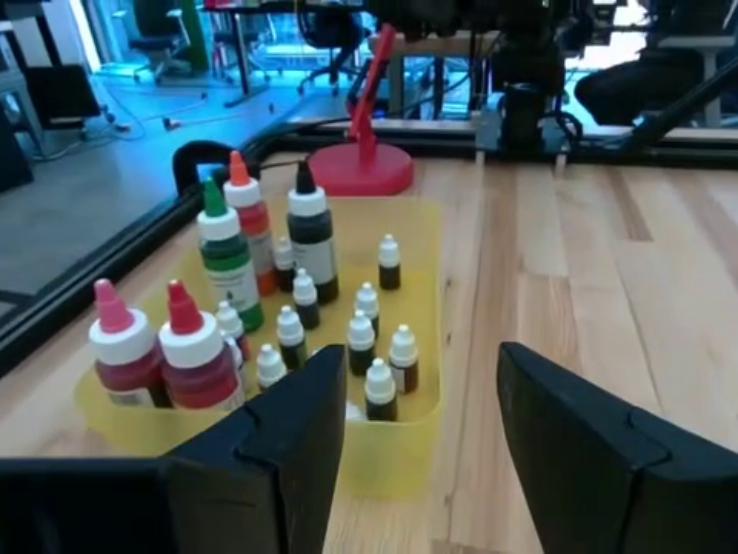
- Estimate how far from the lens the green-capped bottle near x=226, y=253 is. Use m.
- Around 0.348 meters
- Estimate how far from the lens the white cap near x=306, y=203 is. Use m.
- Around 0.367 meters
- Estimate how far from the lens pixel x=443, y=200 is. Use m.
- Around 0.585 meters
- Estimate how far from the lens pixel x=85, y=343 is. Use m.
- Around 0.387 meters
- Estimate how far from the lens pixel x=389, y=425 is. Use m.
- Around 0.218 meters
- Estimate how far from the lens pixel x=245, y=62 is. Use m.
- Around 4.180 meters
